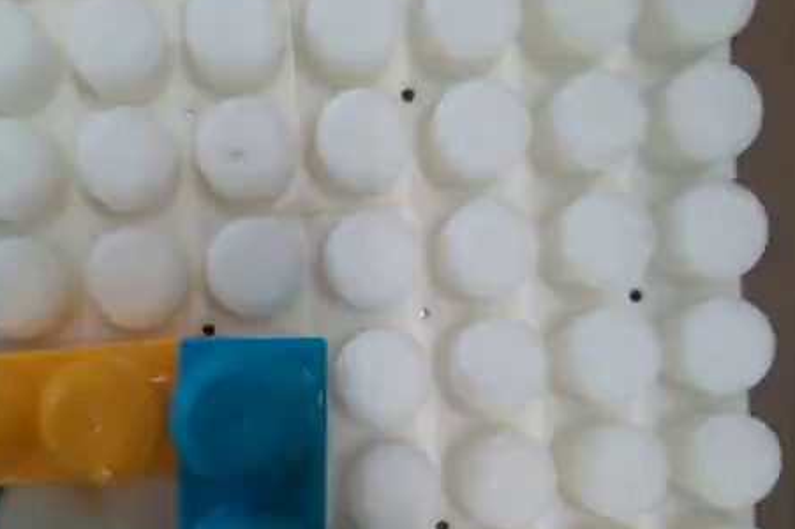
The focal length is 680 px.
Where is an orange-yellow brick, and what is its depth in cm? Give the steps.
Position in the image: (39, 417)
Edges: (33, 351), (44, 483)
Size in the image = √((44 - 33)² + (483 - 351)²) = 132 px
Physical size ≈ 3.0 cm
Depth = focal length · physical size / size in the image = 680 · 3.0 / 132 = 15.5 cm
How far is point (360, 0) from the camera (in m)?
0.178
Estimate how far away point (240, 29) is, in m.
0.178
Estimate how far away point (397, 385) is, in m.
0.182
